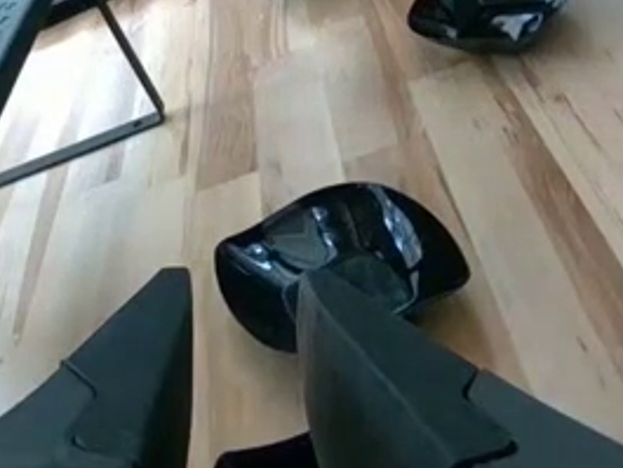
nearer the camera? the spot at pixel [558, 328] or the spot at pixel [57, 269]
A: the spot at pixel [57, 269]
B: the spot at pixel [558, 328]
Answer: B
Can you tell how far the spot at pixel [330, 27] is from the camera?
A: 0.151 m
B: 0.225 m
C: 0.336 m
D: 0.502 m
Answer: D
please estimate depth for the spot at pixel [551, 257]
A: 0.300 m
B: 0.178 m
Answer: A
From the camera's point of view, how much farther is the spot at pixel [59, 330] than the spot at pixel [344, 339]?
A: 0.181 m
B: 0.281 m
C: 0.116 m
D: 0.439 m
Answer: B
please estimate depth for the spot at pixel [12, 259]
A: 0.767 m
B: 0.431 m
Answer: B
